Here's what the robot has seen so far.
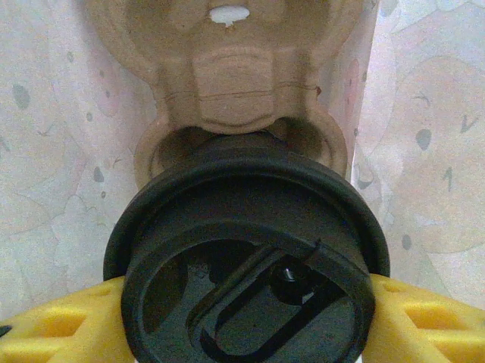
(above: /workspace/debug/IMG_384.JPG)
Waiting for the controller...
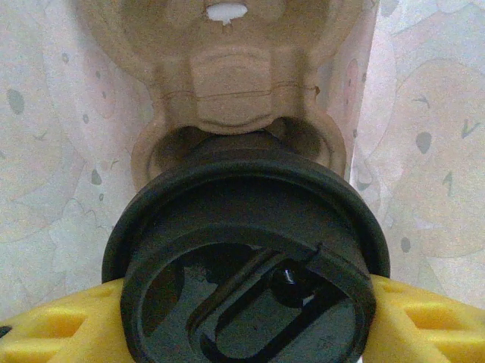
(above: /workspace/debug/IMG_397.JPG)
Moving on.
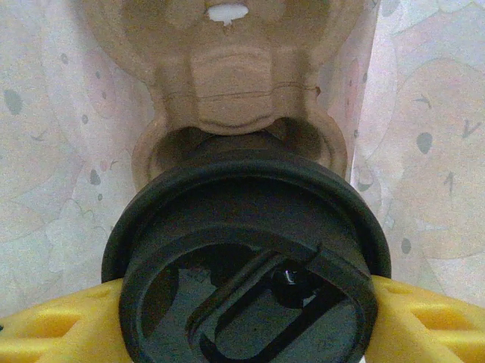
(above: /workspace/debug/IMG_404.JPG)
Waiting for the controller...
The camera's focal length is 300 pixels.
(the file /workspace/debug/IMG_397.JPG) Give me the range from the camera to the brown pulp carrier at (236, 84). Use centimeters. about 12.2 cm
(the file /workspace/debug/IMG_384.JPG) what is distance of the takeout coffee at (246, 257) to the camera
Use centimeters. about 7.4 cm
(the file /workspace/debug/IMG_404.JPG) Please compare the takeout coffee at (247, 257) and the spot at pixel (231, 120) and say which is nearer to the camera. the takeout coffee at (247, 257)
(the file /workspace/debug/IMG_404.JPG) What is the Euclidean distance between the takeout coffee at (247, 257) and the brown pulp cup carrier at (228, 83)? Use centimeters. about 7.6 cm
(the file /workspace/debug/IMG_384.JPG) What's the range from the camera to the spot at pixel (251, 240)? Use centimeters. about 6.8 cm
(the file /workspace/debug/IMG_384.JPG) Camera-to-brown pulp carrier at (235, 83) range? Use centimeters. about 12.3 cm
